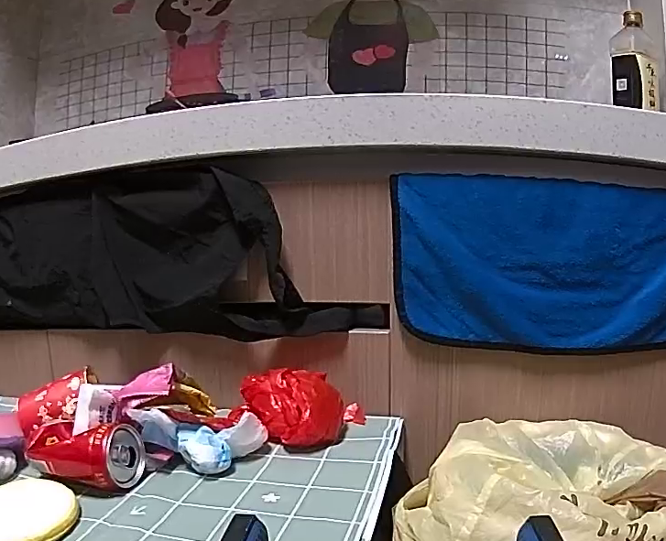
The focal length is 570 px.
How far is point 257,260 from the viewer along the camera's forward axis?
0.59 m

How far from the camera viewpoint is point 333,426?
0.51m

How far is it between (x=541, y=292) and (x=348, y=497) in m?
0.27

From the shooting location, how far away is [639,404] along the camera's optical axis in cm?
52.2

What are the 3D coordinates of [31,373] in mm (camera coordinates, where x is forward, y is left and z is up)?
(673, 409, -120)

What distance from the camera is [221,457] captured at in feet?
1.49

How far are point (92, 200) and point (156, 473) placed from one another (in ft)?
1.06

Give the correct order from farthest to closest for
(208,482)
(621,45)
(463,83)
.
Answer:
1. (463,83)
2. (621,45)
3. (208,482)

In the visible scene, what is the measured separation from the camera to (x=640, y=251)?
0.50m

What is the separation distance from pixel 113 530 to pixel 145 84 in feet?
3.52

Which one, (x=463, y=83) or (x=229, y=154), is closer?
(x=229, y=154)

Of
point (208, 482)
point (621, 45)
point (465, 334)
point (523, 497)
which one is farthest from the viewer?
point (621, 45)

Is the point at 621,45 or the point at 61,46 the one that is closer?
the point at 621,45

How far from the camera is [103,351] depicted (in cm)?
64.5

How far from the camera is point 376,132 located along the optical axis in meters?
0.53

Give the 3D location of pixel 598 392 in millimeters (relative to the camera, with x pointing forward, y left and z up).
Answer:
(531, -277, -120)

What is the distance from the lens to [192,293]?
22.60 inches

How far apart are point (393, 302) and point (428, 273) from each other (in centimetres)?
4.9

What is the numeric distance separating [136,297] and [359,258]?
0.25m

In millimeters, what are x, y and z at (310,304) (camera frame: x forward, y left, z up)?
(586, 24, -35)

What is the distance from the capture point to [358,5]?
109.0 centimetres

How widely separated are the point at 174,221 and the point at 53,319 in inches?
8.47
